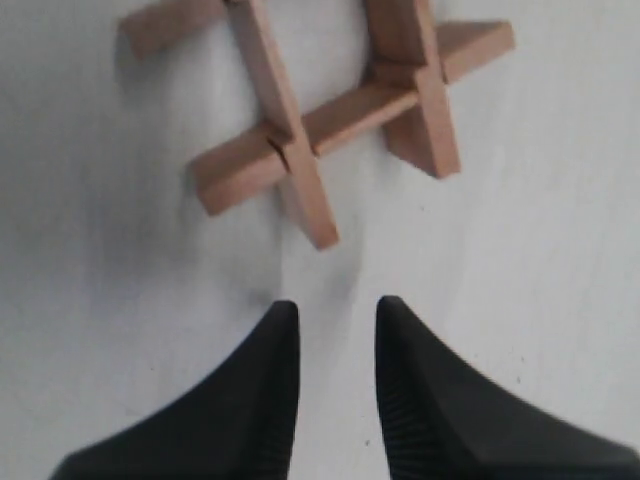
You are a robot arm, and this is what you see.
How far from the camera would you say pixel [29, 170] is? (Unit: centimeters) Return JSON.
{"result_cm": 10.8}
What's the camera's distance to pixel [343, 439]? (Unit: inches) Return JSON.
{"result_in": 6.5}
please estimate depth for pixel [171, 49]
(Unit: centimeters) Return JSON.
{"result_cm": 10.8}
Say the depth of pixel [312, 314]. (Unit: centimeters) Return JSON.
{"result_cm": 14.3}
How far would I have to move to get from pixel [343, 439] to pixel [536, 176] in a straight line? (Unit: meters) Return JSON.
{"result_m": 0.105}
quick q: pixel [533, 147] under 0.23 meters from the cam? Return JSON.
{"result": true}
